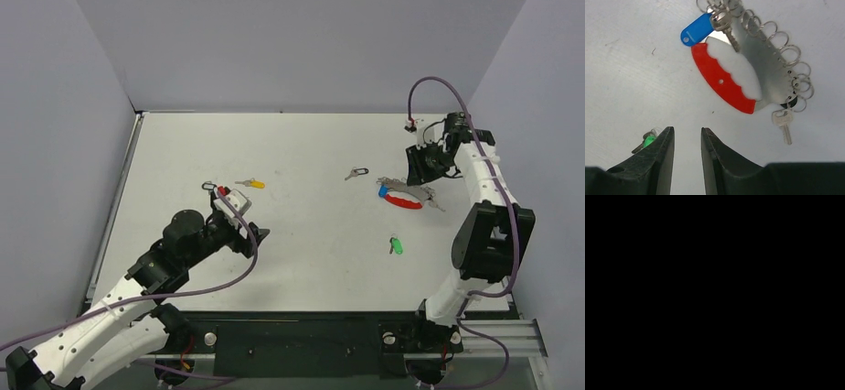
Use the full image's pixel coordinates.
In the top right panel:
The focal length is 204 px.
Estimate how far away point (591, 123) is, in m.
0.31
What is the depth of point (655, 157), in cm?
8.9
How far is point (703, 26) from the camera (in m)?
0.24
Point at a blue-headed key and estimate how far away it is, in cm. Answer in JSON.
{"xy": [697, 29], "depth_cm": 24.0}
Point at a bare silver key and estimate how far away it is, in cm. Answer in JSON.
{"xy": [783, 125], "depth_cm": 27.0}
